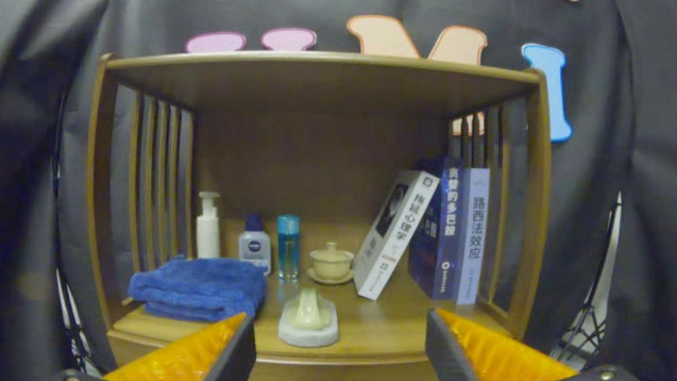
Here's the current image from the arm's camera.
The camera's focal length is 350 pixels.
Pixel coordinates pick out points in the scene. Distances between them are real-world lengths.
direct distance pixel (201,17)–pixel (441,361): 946 mm
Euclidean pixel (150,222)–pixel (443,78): 495 mm
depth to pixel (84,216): 676 mm
